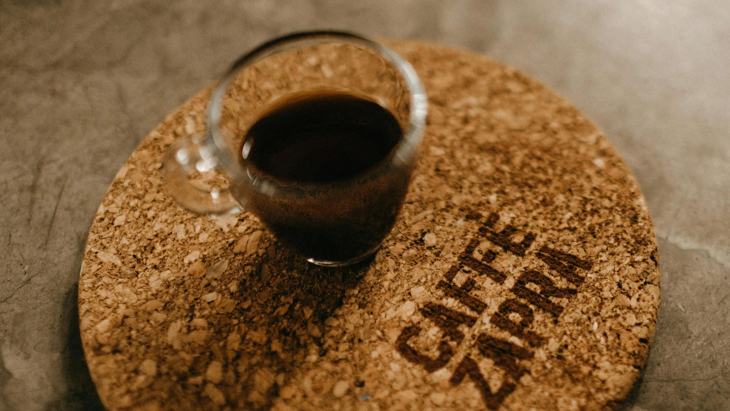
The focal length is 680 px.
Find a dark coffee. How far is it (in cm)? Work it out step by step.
Pixel: (328, 173)
Opposite edges: (301, 93), (353, 258)
Size in the image = sqrt((353 - 301)**2 + (258 - 93)**2) = 173 px
Real size ~ 5.3 cm
Distance = focal length * real size / size in the image = 680 * 5.3 / 173 = 20.8 cm
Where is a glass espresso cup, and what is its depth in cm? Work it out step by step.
Pixel: (308, 143)
Opposite edges: (167, 188), (426, 105)
Size in the image = sqrt((426 - 167)**2 + (188 - 105)**2) = 272 px
Real size ~ 8.5 cm
Distance = focal length * real size / size in the image = 680 * 8.5 / 272 = 21.2 cm
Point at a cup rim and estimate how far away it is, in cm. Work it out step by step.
Pixel: (302, 41)
Opposite edges: (206, 122), (424, 92)
Size in the image = sqrt((424 - 206)**2 + (122 - 92)**2) = 220 px
Real size ~ 6.3 cm
Distance = focal length * real size / size in the image = 680 * 6.3 / 220 = 19.5 cm
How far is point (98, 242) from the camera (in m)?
0.231
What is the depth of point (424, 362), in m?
0.211
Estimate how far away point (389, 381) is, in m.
0.208
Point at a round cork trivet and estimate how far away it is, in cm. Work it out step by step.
Pixel: (382, 332)
Opposite edges: (106, 400), (654, 246)
Size in the image = sqrt((654 - 106)**2 + (400 - 246)**2) = 569 px
Real size ~ 18.1 cm
Distance = focal length * real size / size in the image = 680 * 18.1 / 569 = 21.6 cm
